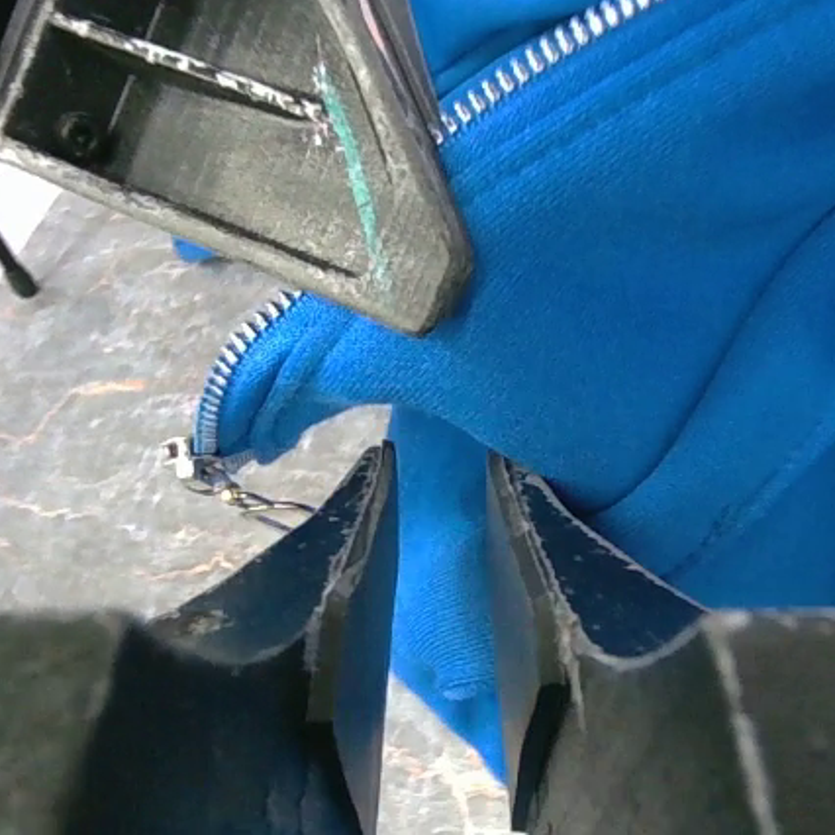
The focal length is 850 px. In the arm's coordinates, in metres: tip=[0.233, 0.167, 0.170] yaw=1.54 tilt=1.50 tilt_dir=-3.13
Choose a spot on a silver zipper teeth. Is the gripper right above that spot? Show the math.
Silver zipper teeth: at (526, 65)
Going straight down, the gripper lands at: (441, 462)
Gap right in the picture ~ 0.042 m
Gap up in the picture ~ 0.026 m
Picture right, in the arm's axes = (cos(yaw), sin(yaw)) = (cos(1.54), sin(1.54)) = (0.031, 1.000)
Picture up, in the arm's axes = (-sin(yaw), cos(yaw)) = (-1.000, 0.031)
Move = gap right * picture right + gap up * picture up = 0.042 * (0.031, 1.000) + 0.026 * (-1.000, 0.031) = (-0.025, 0.043) m
New position = tip + move = (0.233, 0.167) + (-0.025, 0.043) = (0.208, 0.210) m
Length of the move = sqrt((-0.025)**2 + 0.043**2) = 0.050 m
Lined up (within 0.02 m)? 0.050 >= 0.02, so no
